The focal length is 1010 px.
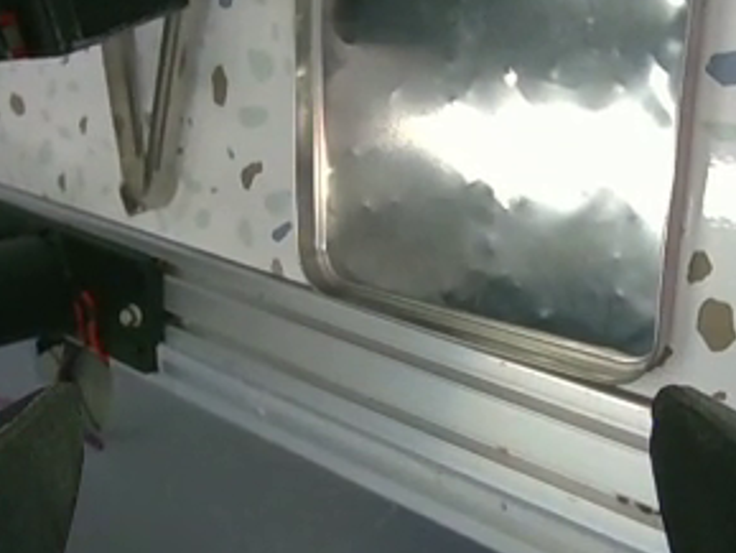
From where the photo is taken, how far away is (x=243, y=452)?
0.55 metres

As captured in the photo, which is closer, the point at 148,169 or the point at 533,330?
the point at 533,330

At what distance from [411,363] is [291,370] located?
8.3 cm

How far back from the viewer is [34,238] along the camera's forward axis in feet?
2.02

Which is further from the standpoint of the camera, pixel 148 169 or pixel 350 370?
pixel 148 169

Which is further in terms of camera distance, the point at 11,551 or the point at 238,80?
the point at 238,80

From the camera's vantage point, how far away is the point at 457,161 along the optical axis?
41.2 cm

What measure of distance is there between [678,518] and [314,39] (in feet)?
1.16

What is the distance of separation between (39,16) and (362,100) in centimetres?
13.8

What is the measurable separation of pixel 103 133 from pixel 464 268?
267 millimetres

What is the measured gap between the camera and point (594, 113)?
36.4 cm

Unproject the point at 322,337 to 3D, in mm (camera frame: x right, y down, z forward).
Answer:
(-22, 30, 489)

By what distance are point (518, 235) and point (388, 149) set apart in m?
0.07

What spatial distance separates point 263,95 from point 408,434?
17.5 cm

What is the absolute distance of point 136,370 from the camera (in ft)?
1.99

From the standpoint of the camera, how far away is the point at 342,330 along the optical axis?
477 mm

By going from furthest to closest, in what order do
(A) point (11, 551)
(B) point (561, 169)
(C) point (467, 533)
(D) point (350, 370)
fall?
1. (D) point (350, 370)
2. (C) point (467, 533)
3. (B) point (561, 169)
4. (A) point (11, 551)

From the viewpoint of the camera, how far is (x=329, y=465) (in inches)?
19.78

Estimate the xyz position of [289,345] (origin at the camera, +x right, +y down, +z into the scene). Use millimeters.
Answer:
(-40, 35, 507)

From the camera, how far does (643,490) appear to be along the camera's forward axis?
0.38 meters

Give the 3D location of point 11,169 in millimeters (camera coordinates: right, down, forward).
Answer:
(-238, -71, 670)

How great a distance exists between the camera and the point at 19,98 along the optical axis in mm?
644

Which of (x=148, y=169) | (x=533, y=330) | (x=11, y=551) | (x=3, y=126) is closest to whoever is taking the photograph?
(x=11, y=551)
